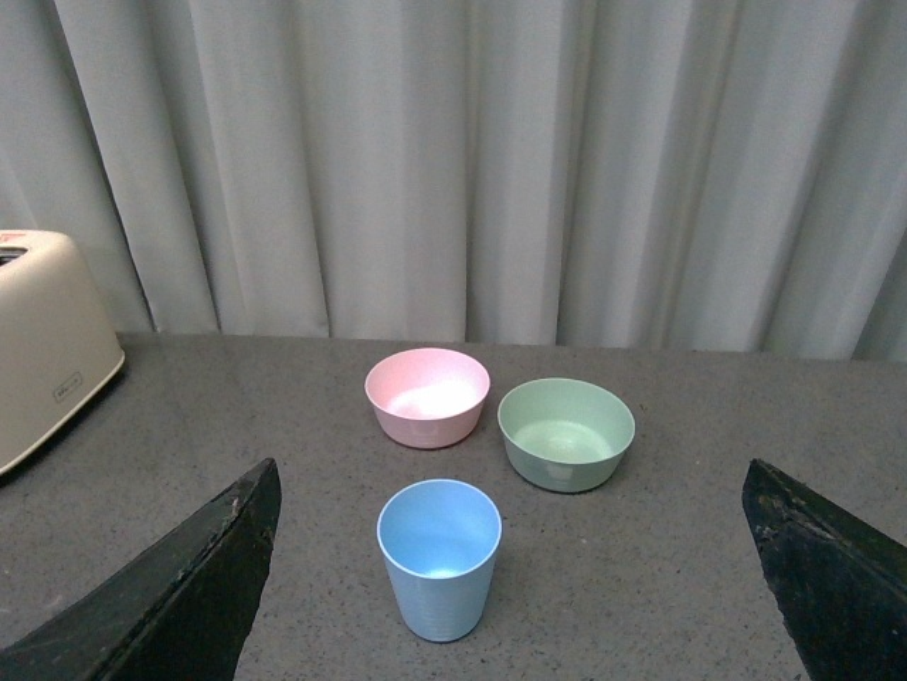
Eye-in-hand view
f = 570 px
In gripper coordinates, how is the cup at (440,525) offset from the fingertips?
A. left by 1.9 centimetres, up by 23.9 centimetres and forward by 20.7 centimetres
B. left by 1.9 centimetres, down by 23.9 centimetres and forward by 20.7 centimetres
B.
